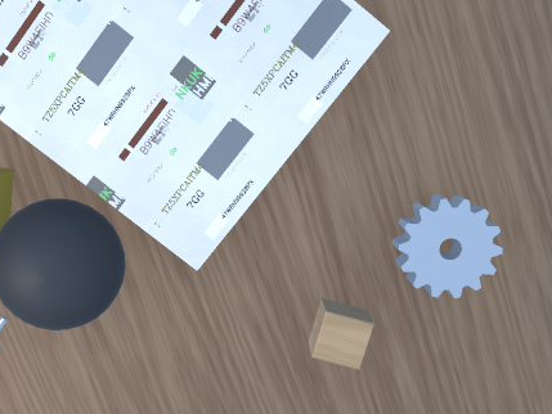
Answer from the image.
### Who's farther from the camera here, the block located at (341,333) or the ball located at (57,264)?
the block

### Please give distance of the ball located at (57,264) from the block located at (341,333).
149 mm

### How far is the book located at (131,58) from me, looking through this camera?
351 mm

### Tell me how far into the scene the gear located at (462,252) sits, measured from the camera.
381 mm

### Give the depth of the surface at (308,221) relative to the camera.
393 mm

